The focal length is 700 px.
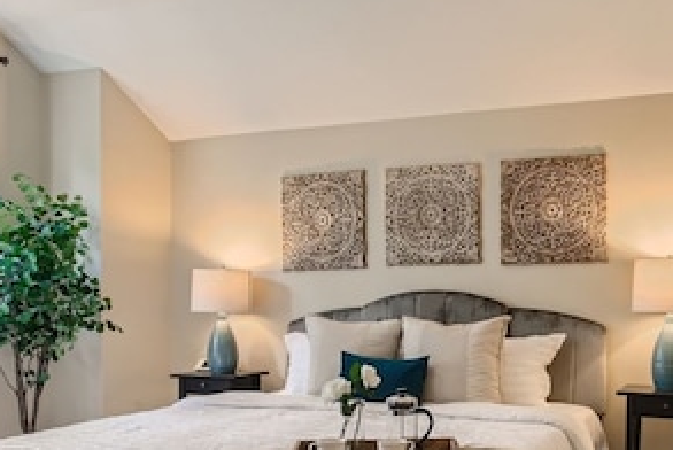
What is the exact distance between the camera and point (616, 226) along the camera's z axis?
12.5ft

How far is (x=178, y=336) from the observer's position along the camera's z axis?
5.32 metres

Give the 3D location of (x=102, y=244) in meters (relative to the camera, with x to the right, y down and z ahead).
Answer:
(-1.45, 0.15, 4.91)

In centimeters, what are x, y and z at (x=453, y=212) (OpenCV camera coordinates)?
(74, -7, 430)

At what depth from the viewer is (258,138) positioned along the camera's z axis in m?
5.14

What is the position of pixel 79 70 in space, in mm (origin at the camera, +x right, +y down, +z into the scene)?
(-1614, -981, 5157)

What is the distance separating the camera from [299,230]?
4867mm

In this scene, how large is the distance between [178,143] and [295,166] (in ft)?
3.29

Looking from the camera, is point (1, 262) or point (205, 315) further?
point (205, 315)

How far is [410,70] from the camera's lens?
4.23 metres

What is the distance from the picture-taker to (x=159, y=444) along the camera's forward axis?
102 inches

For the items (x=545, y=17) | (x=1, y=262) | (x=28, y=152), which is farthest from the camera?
(x=28, y=152)

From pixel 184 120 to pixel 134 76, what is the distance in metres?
0.42

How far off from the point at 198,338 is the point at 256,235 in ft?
2.87

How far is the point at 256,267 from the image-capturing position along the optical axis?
16.6ft

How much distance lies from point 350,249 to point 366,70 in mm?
1131

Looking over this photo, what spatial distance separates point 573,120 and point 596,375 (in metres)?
1.51

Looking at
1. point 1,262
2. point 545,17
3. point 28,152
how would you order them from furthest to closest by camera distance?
point 28,152, point 1,262, point 545,17

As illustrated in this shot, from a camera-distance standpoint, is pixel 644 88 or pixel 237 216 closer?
pixel 644 88

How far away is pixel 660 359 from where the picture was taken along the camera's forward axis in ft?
10.9

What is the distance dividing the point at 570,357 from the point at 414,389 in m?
0.93

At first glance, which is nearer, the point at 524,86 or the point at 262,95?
the point at 524,86

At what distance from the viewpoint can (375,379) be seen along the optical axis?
228 cm
